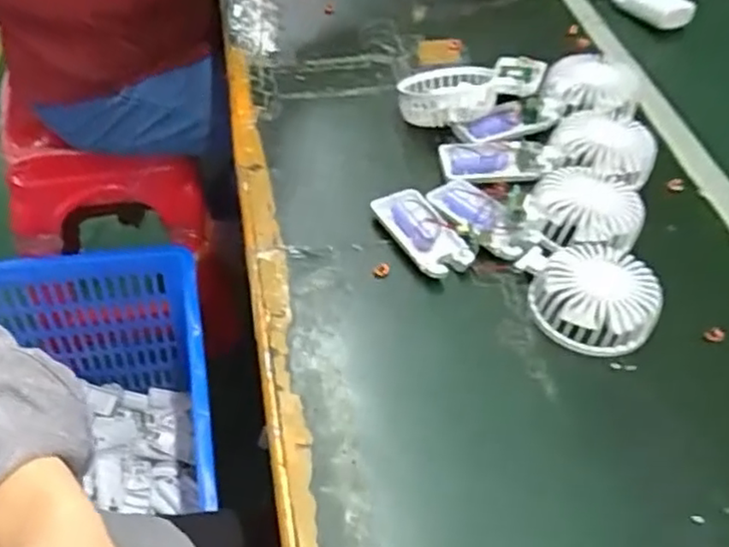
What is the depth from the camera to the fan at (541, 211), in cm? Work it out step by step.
Edges: (442, 214), (643, 203)
Actual size across the view ≈ 16.8 cm
Size in the image = √((643 - 442)² + (214 - 203)²) = 201 px
Focal length ≈ 670 px
Depth = focal length · actual size / size in the image = 670 · 16.8 / 201 = 56.0 cm
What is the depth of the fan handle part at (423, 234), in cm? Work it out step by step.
Edges: (386, 195), (459, 272)
Actual size across the view ≈ 8.9 cm
Size in the image = √((459 - 386)² + (272 - 195)²) = 106 px
Depth = focal length · actual size / size in the image = 670 · 8.9 / 106 = 56.3 cm
